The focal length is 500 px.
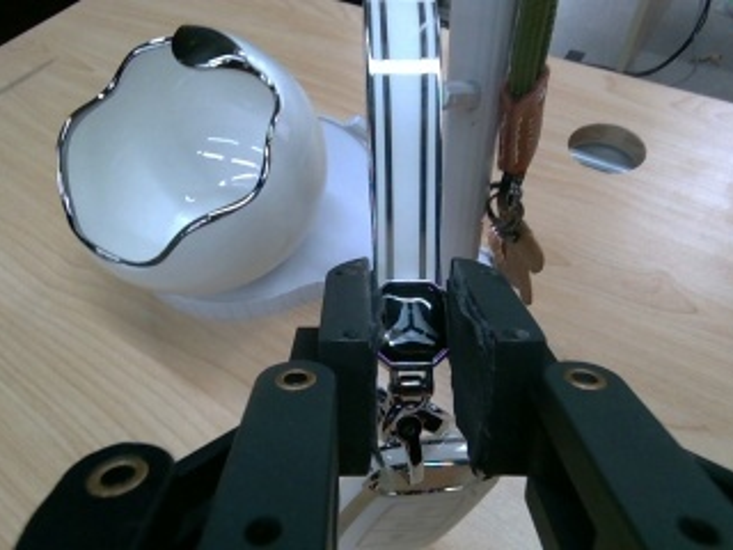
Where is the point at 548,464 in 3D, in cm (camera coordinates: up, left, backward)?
(-2.8, -2.7, -7.4)

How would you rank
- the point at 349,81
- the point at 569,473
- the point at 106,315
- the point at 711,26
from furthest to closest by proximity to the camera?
the point at 711,26 > the point at 349,81 > the point at 106,315 > the point at 569,473

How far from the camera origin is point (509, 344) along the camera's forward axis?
0.245ft

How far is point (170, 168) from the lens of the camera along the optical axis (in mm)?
300

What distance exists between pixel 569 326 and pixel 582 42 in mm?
1509

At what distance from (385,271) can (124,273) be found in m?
0.169

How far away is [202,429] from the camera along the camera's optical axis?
246 mm

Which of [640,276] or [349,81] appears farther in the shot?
[349,81]

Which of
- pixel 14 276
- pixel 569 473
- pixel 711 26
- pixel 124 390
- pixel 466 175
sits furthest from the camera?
pixel 711 26

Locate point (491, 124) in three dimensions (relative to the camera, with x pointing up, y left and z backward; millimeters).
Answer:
(52, -43, -172)

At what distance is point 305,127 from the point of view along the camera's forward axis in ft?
0.764

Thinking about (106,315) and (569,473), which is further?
(106,315)

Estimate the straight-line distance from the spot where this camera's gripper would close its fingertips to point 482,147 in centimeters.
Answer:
9.1

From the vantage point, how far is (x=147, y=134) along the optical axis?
28.8 cm

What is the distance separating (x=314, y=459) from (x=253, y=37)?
0.473 m

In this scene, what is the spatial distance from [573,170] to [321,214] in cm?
16.5

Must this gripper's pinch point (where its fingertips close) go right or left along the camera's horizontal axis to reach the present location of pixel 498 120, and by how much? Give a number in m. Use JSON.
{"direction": "right", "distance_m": 0.036}

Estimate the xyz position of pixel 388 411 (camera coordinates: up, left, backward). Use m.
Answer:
(-0.026, -0.004, -0.097)

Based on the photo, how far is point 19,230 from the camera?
34.1 centimetres

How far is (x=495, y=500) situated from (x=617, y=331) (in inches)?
4.26

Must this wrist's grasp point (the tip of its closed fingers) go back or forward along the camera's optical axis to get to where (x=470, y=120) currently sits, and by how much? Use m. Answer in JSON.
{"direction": "forward", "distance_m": 0.057}

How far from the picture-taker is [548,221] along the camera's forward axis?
0.985ft

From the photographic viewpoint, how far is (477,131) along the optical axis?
0.174 metres

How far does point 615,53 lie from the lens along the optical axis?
1.419 metres

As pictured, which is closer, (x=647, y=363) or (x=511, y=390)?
(x=511, y=390)

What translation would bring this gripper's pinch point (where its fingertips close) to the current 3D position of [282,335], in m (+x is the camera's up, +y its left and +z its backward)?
(-0.027, 0.055, -0.160)

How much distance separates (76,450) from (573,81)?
1.317ft
